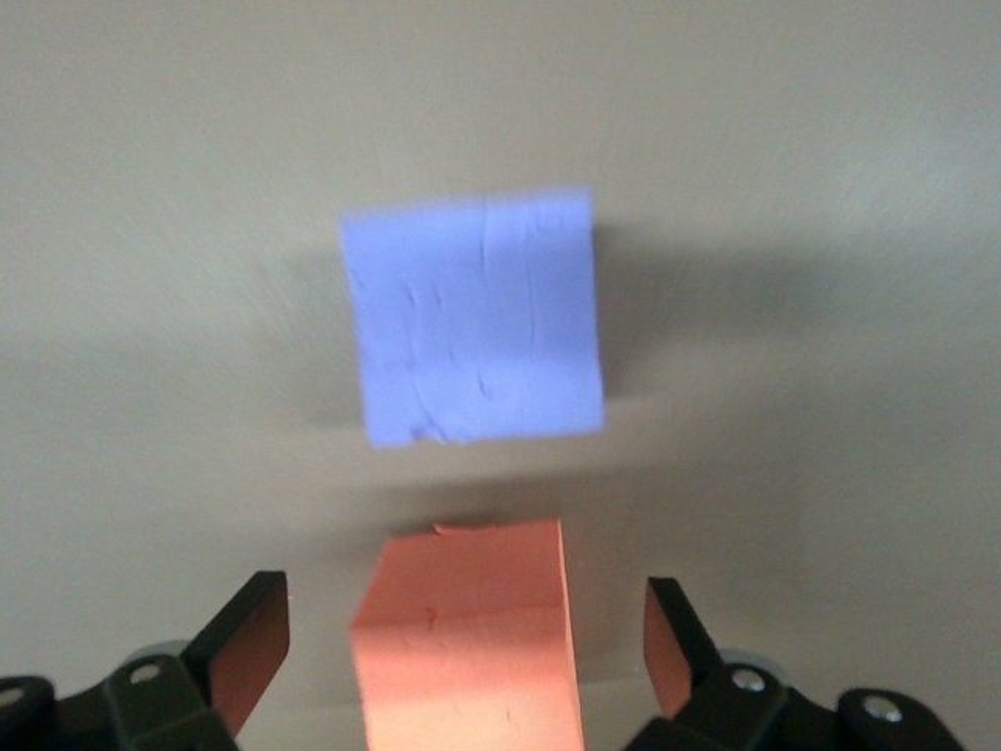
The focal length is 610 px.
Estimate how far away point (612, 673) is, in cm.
22.8
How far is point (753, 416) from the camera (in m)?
0.211
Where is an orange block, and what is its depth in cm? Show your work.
Pixel: (460, 673)
Edge pixels: (353, 649), (571, 635)
Span in the image = sqrt((571 - 353)^2 + (649 - 635)^2) = 218 px
Real span: about 5.8 cm
Distance from the camera = focal length * real span / span in the image = 610 * 5.8 / 218 = 16.2 cm
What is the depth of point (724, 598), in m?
0.222
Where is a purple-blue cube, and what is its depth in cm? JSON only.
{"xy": [476, 321], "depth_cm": 14.8}
